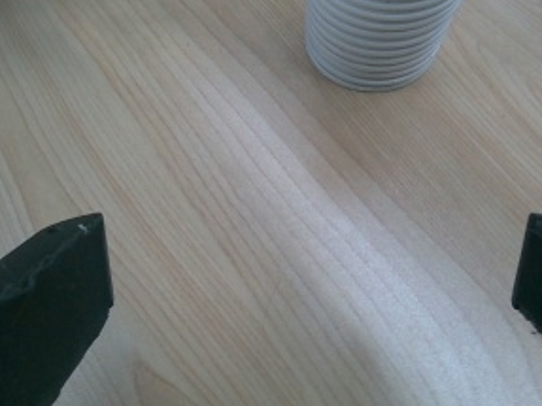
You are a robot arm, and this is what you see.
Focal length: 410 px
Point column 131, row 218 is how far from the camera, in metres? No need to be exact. 0.19
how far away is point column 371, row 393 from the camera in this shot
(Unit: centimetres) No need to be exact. 16
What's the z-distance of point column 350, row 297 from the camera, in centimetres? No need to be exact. 17
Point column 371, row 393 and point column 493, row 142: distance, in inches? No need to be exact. 5
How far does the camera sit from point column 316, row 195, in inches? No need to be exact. 8
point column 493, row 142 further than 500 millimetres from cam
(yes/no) No.
